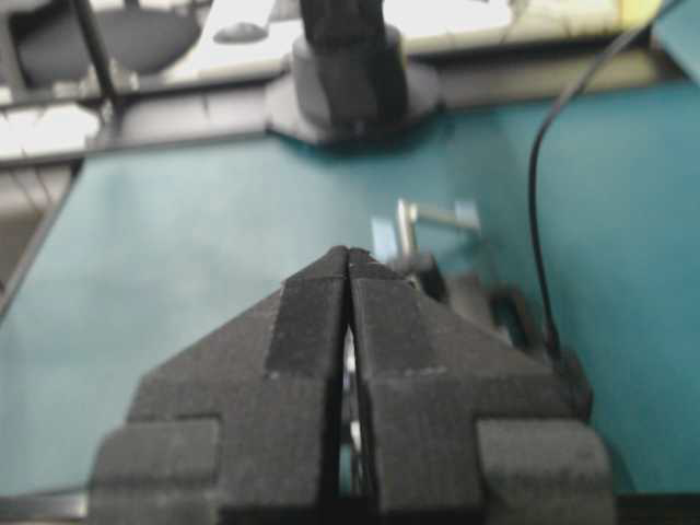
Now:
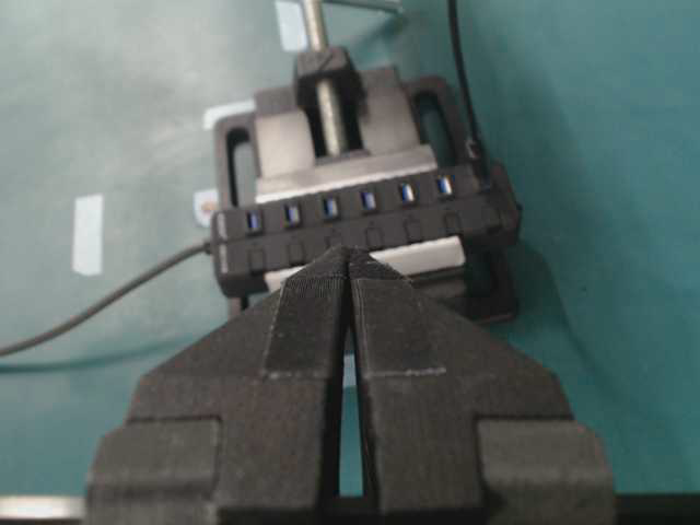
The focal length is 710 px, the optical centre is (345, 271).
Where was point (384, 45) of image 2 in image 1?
[465, 259]
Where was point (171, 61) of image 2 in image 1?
[277, 262]
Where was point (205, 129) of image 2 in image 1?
hidden
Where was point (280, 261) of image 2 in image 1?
hidden
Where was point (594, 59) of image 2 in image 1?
[657, 281]
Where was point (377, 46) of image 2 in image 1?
[459, 260]
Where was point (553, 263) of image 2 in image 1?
[626, 453]
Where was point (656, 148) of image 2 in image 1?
out of view
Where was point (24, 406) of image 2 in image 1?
out of view
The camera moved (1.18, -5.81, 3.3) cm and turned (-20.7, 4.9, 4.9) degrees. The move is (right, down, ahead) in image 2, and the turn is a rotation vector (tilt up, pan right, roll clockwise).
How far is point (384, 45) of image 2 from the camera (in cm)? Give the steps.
In image 1: (465, 259)
Lens distortion: small
Corrected for the turn = (465, 259) rotated by (20.7, -4.9, -4.9) degrees = (396, -18)
Disparity in y = -18 − 45 = -63 px
Pixels from centre = -18 − 271 = -289 px
Depth = (focal length × move down − pixels from centre × move ahead) ÷ disparity = (710 × (-5.81) − (-289) × 3.3) ÷ (-63) = (-4125.1 − (-953.7)) ÷ (-63) = -3171.4 ÷ (-63) = 50.3 cm
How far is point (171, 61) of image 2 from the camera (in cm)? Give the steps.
In image 1: (277, 262)
Lens distortion: small
Corrected for the turn = (277, 262) rotated by (20.7, -4.9, -4.9) degrees = (195, 0)
Disparity in y = 0 − 61 = -61 px
Pixels from centre = 0 − 271 = -271 px
Depth = (focal length × move down − pixels from centre × move ahead) ÷ disparity = (710 × (-5.81) − (-271) × 3.3) ÷ (-61) = (-4125.1 − (-894.3)) ÷ (-61) = -3230.8 ÷ (-61) = 53.0 cm
